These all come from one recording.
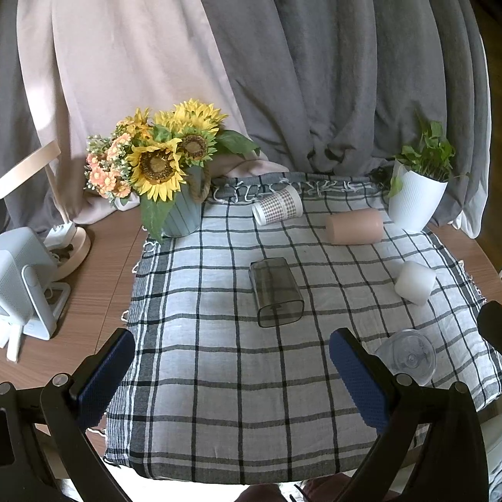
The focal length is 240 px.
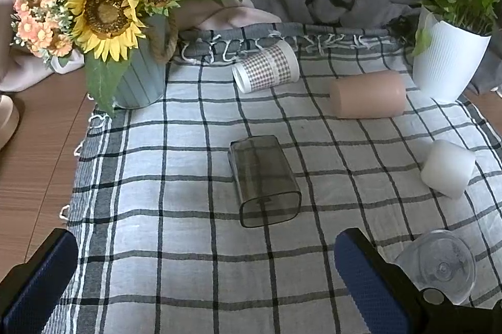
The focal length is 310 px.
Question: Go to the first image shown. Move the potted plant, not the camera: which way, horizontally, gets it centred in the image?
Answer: right

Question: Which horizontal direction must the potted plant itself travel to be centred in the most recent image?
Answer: right

